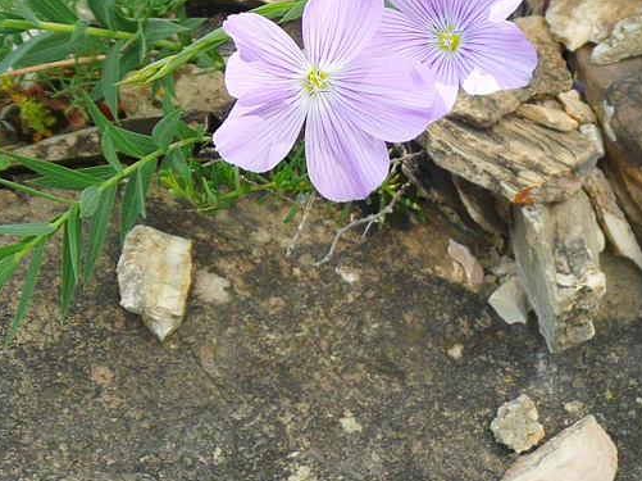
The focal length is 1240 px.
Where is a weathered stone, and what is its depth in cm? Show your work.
Location: (514, 157)
Endpoints: (422, 144), (592, 168)
Size in the image = √((592 − 422)² + (168 − 144)²) = 172 px
Physical size ≈ 3.7 cm
Depth = focal length × physical size / size in the image = 1240 × 3.7 / 172 = 26.7 cm
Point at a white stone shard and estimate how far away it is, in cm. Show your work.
Location: (155, 277)
Endpoints: (149, 227), (163, 339)
Size in the image = √((163 − 149)² + (339 − 227)²) = 113 px
Physical size ≈ 2.4 cm
Depth = focal length × physical size / size in the image = 1240 × 2.4 / 113 = 26.3 cm
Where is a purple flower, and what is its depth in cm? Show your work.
Location: (324, 91)
Endpoints: (232, 94), (435, 91)
Size in the image = √((435 − 232)² + (94 − 91)²) = 203 px
Physical size ≈ 3.2 cm
Depth = focal length × physical size / size in the image = 1240 × 3.2 / 203 = 19.5 cm
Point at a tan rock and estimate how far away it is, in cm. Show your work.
Location: (560, 267)
Endpoints: (554, 204), (569, 346)
Size in the image = √((569 − 554)² + (346 − 204)²) = 143 px
Physical size ≈ 3.1 cm
Depth = focal length × physical size / size in the image = 1240 × 3.1 / 143 = 26.9 cm
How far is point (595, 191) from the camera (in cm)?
28.5
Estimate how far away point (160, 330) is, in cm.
26.8
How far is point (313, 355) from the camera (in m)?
0.272
